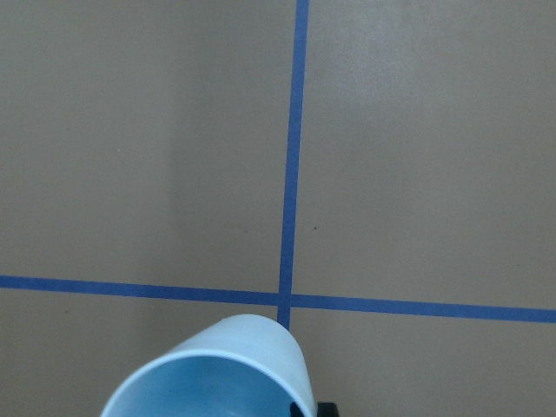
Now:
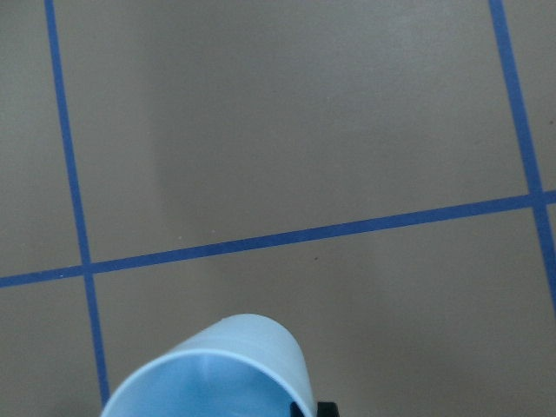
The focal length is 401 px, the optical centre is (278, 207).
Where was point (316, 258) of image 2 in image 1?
[67, 310]
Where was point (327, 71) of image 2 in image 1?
[122, 122]
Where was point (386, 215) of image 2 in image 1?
[144, 282]
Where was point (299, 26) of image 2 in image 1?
[104, 68]
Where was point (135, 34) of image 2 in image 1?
out of view
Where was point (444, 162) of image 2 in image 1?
[210, 242]
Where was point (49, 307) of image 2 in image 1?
out of view
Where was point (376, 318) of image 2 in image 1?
[111, 383]
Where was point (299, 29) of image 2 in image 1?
[104, 72]
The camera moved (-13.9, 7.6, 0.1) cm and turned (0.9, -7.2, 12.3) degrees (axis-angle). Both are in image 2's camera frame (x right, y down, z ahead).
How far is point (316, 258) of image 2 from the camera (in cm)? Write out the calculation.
Same point in image 1: (67, 310)
Lens distortion: small
With the camera's turn undone = (67, 310) rotated by (-0.9, 7.2, -12.3) degrees = (152, 347)
Shift in x = 152 - 316 = -164 px
Pixels from centre = 152 - 278 = -126 px
Depth = (focal length × move right - pixels from centre × move ahead) / shift = (401 × (-13.9) - (-126) × 0.1) / (-164) = (-5573.9 - (-12.6)) / (-164) = -5561.3 / (-164) = 33.9 cm
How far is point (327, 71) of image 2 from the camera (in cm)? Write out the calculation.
Same point in image 1: (122, 122)
Lens distortion: small
With the camera's turn undone = (122, 122) rotated by (-0.9, 7.2, -12.3) degrees = (165, 160)
Shift in x = 165 - 327 = -162 px
Pixels from centre = 165 - 278 = -113 px
Depth = (focal length × move right - pixels from centre × move ahead) / shift = (401 × (-13.9) - (-113) × 0.1) / (-162) = (-5573.9 - (-11.3)) / (-162) = -5562.6 / (-162) = 34.3 cm
